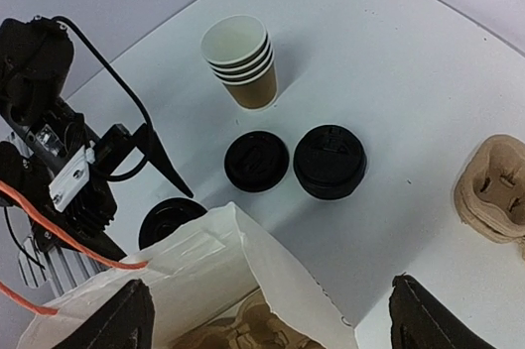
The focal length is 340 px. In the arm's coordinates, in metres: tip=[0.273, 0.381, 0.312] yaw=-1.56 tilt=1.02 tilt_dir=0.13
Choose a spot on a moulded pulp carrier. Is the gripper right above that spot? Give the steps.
Moulded pulp carrier: at (260, 330)
Going straight down, the gripper lands at: (324, 309)
Error right in the picture ≈ -0.071 m
Error up in the picture ≈ -0.023 m
Picture right, in the arm's axes = (cos(yaw), sin(yaw)) = (cos(-1.56), sin(-1.56)) = (0.011, -1.000)
Picture up, in the arm's axes = (-sin(yaw), cos(yaw)) = (1.000, 0.011)
Move = error right * picture right + error up * picture up = -0.071 * (0.011, -1.000) + (-0.023) * (1.000, 0.011) = (-0.024, 0.071) m
Target = tip + move = (0.273, 0.381) + (-0.024, 0.071) = (0.249, 0.452) m
Distance to move = sqrt((-0.024)^2 + 0.071^2) = 0.075 m
Lined up (within 0.02 m)? 0.075 >= 0.02, so no
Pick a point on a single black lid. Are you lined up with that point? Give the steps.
Single black lid: at (256, 161)
Going straight down, the gripper lands at: (324, 309)
Error right in the picture ≈ -0.078 m
Error up in the picture ≈ 0.194 m
Picture right, in the arm's axes = (cos(yaw), sin(yaw)) = (cos(-1.56), sin(-1.56)) = (0.011, -1.000)
Picture up, in the arm's axes = (-sin(yaw), cos(yaw)) = (1.000, 0.011)
Move = error right * picture right + error up * picture up = -0.078 * (0.011, -1.000) + 0.194 * (1.000, 0.011) = (0.193, 0.080) m
Target = tip + move = (0.273, 0.381) + (0.193, 0.080) = (0.466, 0.461) m
Distance to move = sqrt(0.193^2 + 0.080^2) = 0.209 m
Lined up (within 0.02 m)? 0.209 >= 0.02, so no
